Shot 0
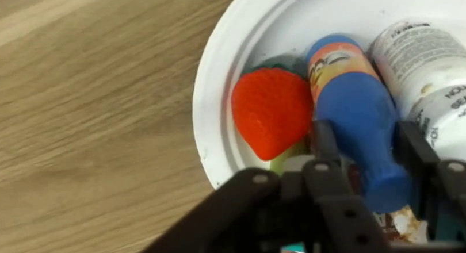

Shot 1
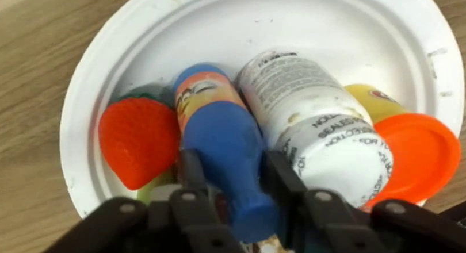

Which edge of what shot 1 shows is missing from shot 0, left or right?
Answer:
right
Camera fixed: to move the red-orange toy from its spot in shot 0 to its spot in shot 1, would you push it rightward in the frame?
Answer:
no
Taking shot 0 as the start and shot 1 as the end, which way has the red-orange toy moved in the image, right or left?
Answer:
left
